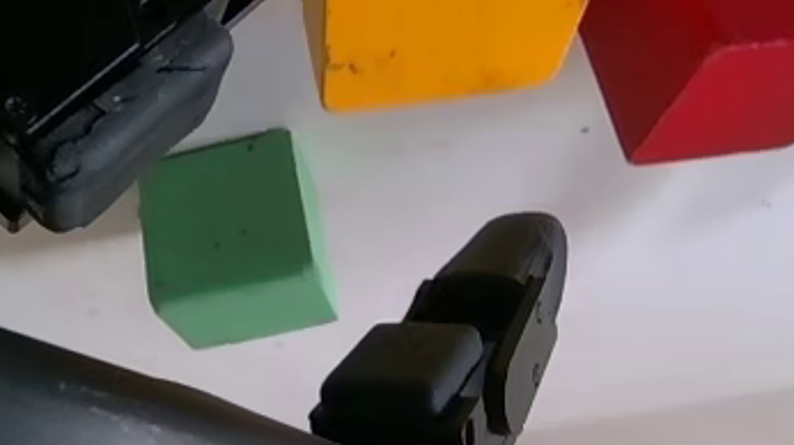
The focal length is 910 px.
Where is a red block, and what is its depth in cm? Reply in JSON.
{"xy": [744, 10], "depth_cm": 18.8}
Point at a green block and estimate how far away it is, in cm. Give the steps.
Location: (239, 274)
Edges: (213, 147), (251, 338)
Apparent span = sqrt((251 - 213)^2 + (338 - 147)^2) = 195 px
Actual span ≈ 6.0 cm
Distance from the camera = focal length * actual span / apparent span = 910 * 6.0 / 195 = 28.0 cm
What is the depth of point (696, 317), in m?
0.496
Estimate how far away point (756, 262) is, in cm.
43.6
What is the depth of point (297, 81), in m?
0.255
